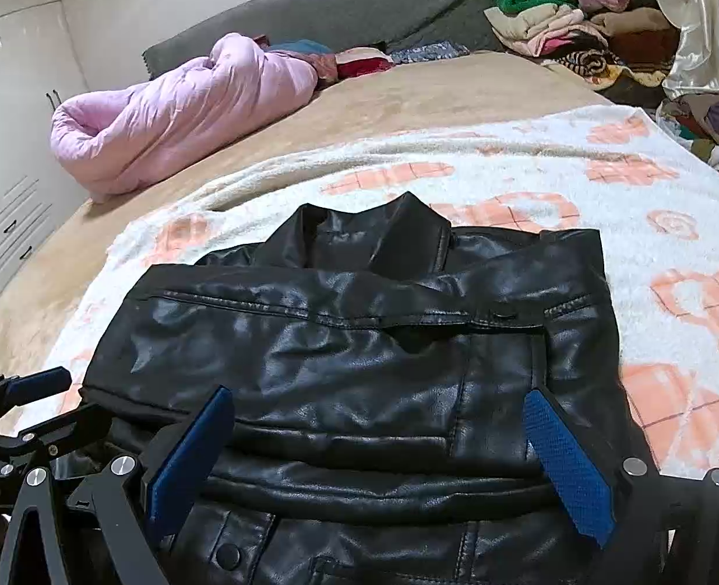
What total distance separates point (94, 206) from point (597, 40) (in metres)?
2.12

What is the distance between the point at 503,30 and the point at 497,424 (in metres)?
1.82

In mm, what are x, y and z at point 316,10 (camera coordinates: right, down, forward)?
(-252, -1494, 1463)

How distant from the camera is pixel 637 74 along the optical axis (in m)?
0.94

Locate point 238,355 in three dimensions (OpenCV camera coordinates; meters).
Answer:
(-0.086, 0.044, 0.241)

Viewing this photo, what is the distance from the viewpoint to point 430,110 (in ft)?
2.33

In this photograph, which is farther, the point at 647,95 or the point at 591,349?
the point at 647,95

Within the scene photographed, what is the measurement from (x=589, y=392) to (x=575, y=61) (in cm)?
149.6

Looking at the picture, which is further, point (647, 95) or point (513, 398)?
point (647, 95)

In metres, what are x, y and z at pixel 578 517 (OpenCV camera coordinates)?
(0.054, 0.056, 0.063)

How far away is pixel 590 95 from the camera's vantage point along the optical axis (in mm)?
639

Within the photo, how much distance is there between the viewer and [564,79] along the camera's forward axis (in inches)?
30.77

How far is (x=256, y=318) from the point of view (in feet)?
0.85

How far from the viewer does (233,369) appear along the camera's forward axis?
23.3 centimetres

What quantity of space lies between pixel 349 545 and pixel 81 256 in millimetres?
861

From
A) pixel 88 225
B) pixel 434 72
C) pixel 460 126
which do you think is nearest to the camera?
pixel 460 126

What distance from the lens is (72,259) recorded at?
2.219 ft

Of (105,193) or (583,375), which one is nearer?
(583,375)

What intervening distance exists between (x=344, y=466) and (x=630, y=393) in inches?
7.02

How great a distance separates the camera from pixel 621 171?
351 mm

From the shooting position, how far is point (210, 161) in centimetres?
87.1

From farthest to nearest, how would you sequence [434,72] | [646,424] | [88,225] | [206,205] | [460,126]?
[434,72]
[88,225]
[460,126]
[206,205]
[646,424]

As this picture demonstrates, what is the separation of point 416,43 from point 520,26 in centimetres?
58.4
